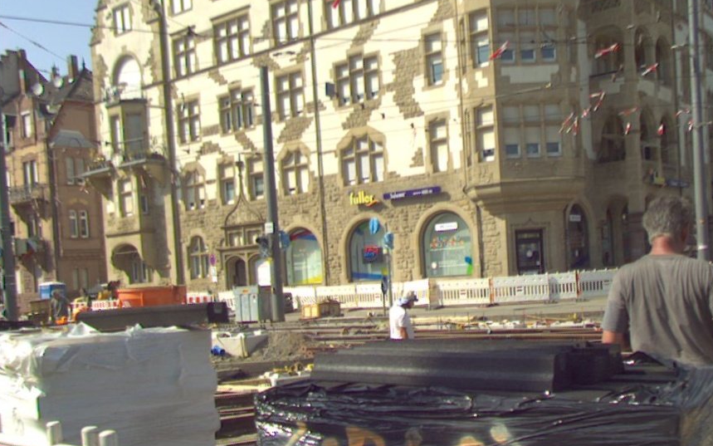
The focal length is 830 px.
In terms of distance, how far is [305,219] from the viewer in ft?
132

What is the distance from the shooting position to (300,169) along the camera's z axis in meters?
40.7

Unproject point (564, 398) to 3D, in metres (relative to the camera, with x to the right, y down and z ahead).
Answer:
(2.81, 2.31, 11.07)

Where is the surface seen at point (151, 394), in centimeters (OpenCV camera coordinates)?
(-312, 252, 1240)

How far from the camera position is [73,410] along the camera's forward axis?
35.9 feet

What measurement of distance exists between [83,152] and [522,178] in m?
34.6

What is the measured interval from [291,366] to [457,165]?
71.3ft

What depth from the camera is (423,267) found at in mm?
36359

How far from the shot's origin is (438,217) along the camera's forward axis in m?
36.1

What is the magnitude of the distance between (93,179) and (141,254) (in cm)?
573

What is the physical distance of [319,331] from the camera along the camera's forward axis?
25.4 m

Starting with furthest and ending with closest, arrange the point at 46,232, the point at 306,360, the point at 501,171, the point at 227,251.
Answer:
the point at 46,232, the point at 227,251, the point at 501,171, the point at 306,360

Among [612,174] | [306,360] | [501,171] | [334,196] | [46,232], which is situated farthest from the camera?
[46,232]

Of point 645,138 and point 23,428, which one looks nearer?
point 23,428

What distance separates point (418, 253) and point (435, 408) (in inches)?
1017

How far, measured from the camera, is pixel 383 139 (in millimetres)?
37447

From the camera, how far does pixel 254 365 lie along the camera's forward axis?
14.6 m

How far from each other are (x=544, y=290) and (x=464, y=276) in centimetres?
535

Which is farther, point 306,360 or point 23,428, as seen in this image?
point 306,360

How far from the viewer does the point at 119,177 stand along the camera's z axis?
156 feet

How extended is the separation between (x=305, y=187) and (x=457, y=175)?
8.87m

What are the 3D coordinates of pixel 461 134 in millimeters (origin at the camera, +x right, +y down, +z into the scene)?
(4323, -3498, 34594)
